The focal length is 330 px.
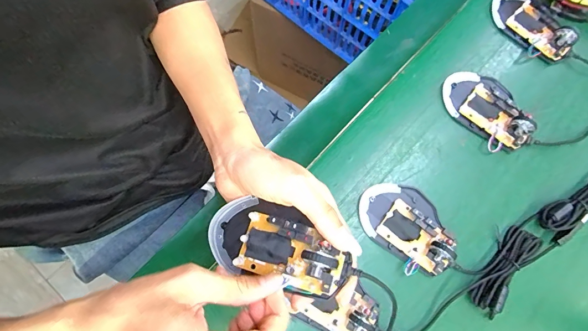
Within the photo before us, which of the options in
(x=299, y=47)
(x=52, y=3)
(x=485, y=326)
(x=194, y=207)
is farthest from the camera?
(x=299, y=47)

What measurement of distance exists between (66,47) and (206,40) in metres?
0.123

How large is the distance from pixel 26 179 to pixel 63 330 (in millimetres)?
133

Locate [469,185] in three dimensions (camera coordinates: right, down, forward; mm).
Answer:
(199, 22, 378)

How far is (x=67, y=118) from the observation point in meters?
0.270

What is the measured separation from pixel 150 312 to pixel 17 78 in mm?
177

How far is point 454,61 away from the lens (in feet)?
1.368

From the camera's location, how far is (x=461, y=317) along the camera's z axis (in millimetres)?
343

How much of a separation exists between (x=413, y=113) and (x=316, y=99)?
0.389 feet

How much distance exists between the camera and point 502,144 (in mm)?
385

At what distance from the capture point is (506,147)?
385 mm

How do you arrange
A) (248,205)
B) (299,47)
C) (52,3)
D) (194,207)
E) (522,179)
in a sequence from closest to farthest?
(52,3), (248,205), (522,179), (194,207), (299,47)

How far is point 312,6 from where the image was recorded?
723mm

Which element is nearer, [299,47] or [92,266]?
[92,266]

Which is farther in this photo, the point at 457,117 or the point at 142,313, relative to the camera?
the point at 457,117

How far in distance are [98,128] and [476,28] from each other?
1.496ft

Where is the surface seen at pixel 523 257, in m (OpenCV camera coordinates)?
(0.241, 0.097, 0.350)

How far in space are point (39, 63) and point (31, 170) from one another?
90mm

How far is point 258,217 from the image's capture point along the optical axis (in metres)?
0.268

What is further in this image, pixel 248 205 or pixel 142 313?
pixel 248 205

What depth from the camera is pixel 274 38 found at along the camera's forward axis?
931 millimetres

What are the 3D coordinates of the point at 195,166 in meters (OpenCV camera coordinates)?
(-0.121, 0.001, 0.407)

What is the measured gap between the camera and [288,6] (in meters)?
0.800
